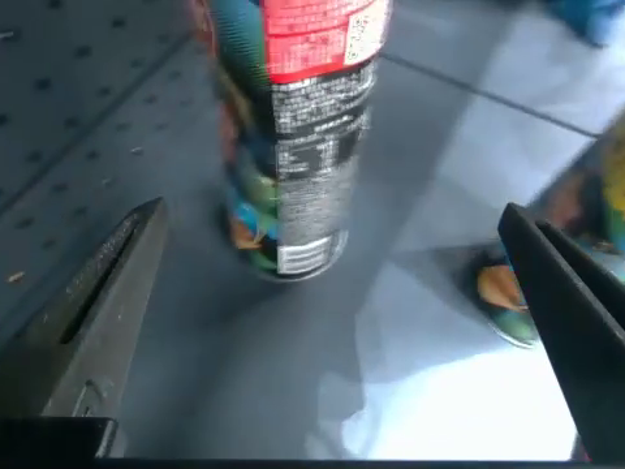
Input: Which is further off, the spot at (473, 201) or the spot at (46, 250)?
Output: The spot at (473, 201).
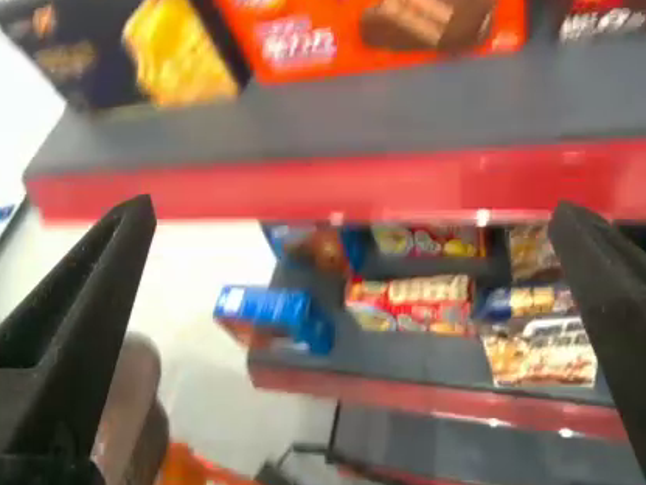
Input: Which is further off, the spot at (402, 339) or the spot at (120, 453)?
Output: The spot at (402, 339).
